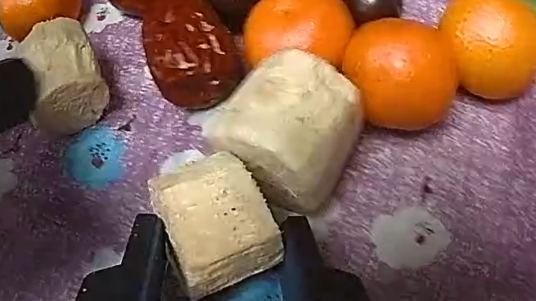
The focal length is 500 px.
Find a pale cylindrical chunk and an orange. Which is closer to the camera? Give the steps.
Pale cylindrical chunk: at (57, 49), depth ≈ 15.3 cm
Orange: at (398, 64), depth ≈ 12.0 cm
Compare the depths: 12.0 < 15.3
Closer: orange
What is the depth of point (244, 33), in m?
0.151
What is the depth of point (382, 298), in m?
0.114
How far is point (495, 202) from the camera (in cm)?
12.2
